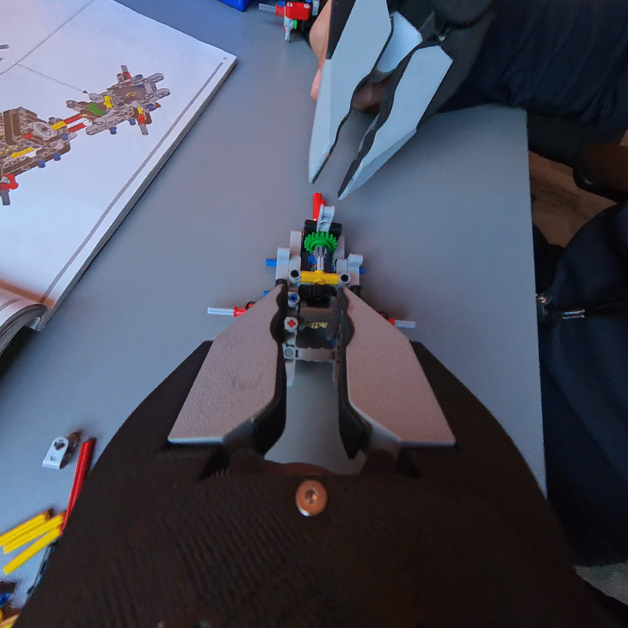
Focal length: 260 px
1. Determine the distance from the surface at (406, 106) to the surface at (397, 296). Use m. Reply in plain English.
Going straight from the surface at (406, 106) to the surface at (397, 296) covers 0.123 m.
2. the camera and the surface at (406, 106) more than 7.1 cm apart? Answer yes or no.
Yes.
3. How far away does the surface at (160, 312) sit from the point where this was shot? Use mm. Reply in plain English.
In camera coordinates, the surface at (160, 312) has a depth of 167 mm.
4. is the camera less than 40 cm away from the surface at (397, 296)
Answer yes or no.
Yes.
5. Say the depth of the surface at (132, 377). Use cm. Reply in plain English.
The surface at (132, 377) appears at a camera distance of 15.4 cm.
